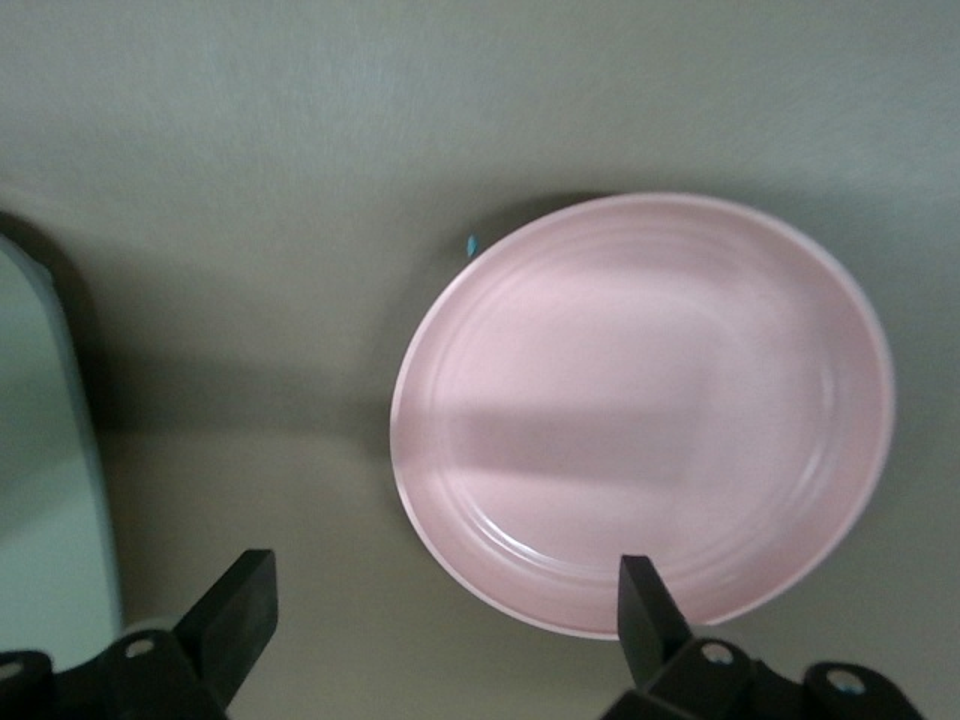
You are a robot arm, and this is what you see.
[request] At what distance from the camera does the pink plate seen at (654, 375) appear? Round it. Write numbers in words.
[reply] twenty-five centimetres
[request] What's the left-right separation from the fingertips to the pink plate seen at (654, 375)? Round it. Write numbers in words.
[reply] eight centimetres right
[request] In the picture from the camera on the wrist, what's the up/down difference between the pink plate seen at (654, 375) and the gripper's direction line? Round it. Write numbers in words.
[reply] five centimetres up
